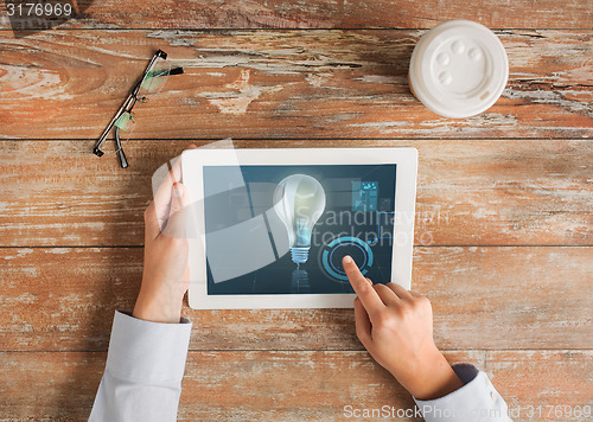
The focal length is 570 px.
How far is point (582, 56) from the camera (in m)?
0.588
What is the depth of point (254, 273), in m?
0.596
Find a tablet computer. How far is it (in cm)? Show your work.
Location: (295, 224)
Opposite edges: (189, 241), (414, 205)
Apparent span = sqrt((414 - 189)**2 + (241 - 205)**2) = 228 px
Real span ~ 23.7 cm
Depth = focal length * real span / apparent span = 570 * 23.7 / 228 = 59.2 cm
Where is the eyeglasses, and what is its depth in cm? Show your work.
Location: (134, 96)
Opposite edges: (101, 155), (166, 53)
Apparent span = sqrt((166 - 101)**2 + (155 - 53)**2) = 121 px
Real span ~ 12.6 cm
Depth = focal length * real span / apparent span = 570 * 12.6 / 121 = 59.4 cm
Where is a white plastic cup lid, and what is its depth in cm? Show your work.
Location: (458, 69)
Opposite edges: (414, 94), (502, 44)
Apparent span = sqrt((502 - 414)**2 + (94 - 44)**2) = 101 px
Real span ~ 9.7 cm
Depth = focal length * real span / apparent span = 570 * 9.7 / 101 = 54.7 cm
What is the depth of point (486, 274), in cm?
61.4
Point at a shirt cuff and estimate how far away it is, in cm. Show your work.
Location: (147, 350)
Opposite edges: (109, 347), (186, 352)
Apparent span = sqrt((186 - 109)**2 + (352 - 347)**2) = 77 px
Real span ~ 7.9 cm
Depth = focal length * real span / apparent span = 570 * 7.9 / 77 = 58.5 cm
